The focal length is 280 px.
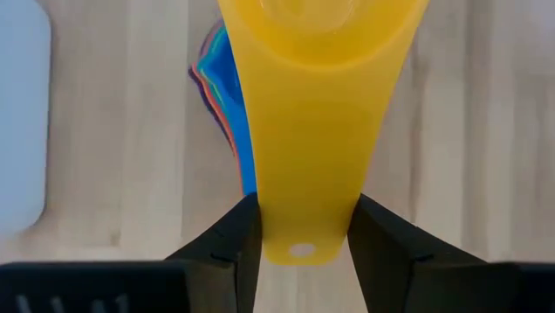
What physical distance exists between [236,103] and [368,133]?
0.312 ft

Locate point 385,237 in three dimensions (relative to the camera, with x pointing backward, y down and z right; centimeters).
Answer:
(-7.2, 2.1, 2.8)

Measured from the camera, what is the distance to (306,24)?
61 mm

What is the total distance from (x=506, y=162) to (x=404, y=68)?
0.389 ft

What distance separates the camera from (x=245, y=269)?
70 millimetres

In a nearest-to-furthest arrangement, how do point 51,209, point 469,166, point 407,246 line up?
point 407,246 → point 51,209 → point 469,166

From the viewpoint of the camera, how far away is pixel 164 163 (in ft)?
0.705

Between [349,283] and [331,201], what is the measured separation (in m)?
0.165

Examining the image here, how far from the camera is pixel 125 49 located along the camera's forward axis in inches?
8.48

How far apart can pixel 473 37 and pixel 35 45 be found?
1.103ft

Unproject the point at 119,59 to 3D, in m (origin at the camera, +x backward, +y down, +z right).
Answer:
(-0.215, -0.074, -0.120)

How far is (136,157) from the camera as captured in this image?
0.700 feet

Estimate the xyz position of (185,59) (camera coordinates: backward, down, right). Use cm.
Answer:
(-21.9, -7.5, -7.1)

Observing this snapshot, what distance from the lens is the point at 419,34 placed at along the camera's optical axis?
23.3 centimetres

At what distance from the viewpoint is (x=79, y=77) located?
212mm

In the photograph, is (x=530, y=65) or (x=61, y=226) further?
(x=530, y=65)

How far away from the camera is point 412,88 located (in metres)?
0.231

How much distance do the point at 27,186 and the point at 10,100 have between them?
57 millimetres

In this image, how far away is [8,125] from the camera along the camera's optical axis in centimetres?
17.4

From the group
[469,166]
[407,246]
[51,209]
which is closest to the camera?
[407,246]

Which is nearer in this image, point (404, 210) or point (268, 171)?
point (268, 171)

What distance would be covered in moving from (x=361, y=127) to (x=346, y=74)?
0.051 ft

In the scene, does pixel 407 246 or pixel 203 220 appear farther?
pixel 203 220
